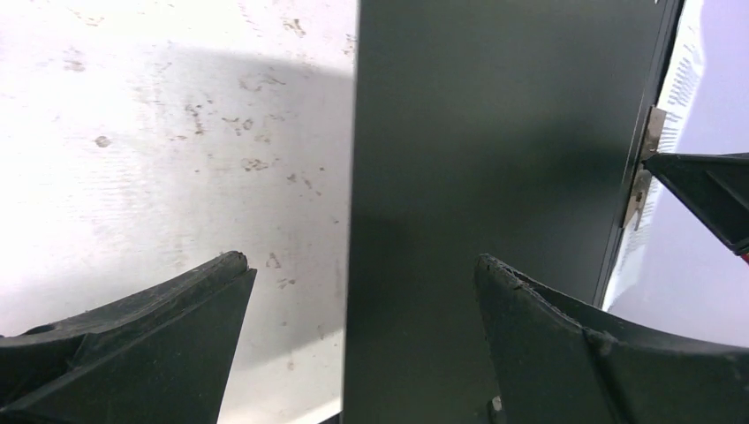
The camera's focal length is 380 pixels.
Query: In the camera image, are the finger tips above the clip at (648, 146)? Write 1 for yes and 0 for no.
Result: 0
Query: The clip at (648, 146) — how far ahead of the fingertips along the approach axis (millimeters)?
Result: 156 mm
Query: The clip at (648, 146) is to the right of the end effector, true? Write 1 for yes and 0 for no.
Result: 1
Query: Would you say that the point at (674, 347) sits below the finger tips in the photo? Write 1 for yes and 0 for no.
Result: 1
